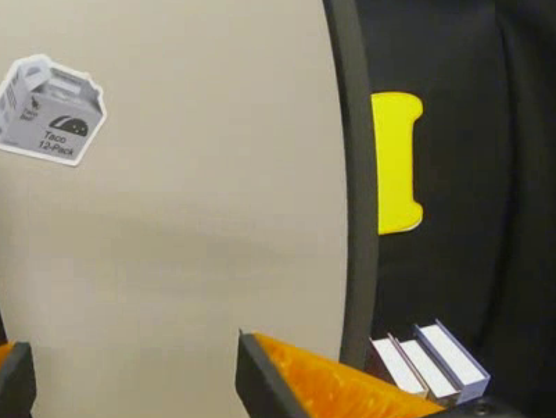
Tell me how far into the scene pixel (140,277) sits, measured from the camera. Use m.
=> 0.188 m
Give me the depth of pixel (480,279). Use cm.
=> 104.6 cm
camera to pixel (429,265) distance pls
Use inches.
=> 40.0 in
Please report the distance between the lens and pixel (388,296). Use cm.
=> 101.9 cm
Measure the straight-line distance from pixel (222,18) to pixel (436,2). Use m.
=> 0.936 m
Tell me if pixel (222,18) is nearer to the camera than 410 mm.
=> Yes
